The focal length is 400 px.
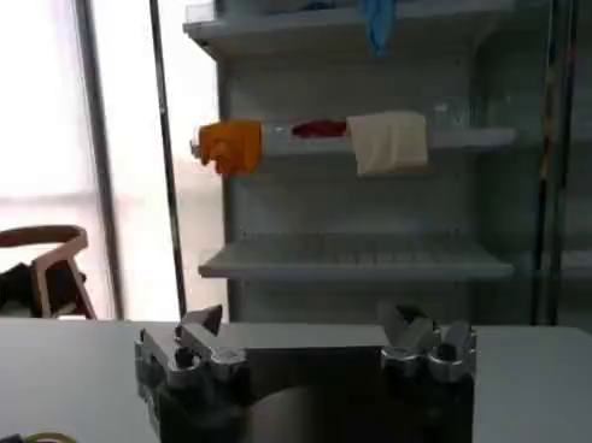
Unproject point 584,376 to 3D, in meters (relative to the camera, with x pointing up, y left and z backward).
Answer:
(-0.183, -0.341, -0.466)

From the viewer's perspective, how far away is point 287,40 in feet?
4.090

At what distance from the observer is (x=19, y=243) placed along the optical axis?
75.88 inches

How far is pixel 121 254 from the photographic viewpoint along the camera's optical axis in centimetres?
198.2

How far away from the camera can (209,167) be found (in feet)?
5.863

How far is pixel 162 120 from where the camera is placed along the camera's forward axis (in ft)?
3.521

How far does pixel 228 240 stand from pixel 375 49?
0.888 metres

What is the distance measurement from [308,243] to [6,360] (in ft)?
3.244

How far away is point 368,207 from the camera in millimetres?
1510

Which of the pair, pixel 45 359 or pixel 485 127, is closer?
pixel 45 359

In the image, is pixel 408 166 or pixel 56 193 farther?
pixel 56 193

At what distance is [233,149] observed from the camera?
1144 mm

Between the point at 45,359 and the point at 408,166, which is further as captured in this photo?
the point at 408,166

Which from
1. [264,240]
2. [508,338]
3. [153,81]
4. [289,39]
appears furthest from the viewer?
[153,81]

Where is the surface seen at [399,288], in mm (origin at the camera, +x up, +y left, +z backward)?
(-251, -389, -1500)

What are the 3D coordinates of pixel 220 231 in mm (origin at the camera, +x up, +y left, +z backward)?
(-47, 349, -1831)

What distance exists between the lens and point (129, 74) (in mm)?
1810

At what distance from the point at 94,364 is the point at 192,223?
52.91 inches

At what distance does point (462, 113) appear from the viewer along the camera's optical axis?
1416mm

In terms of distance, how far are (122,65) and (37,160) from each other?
674 millimetres

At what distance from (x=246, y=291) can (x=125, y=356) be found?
3.431 feet

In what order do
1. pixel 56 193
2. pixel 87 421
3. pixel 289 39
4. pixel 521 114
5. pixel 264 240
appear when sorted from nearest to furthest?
pixel 87 421 < pixel 521 114 < pixel 289 39 < pixel 264 240 < pixel 56 193

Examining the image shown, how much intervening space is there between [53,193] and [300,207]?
1.333 metres
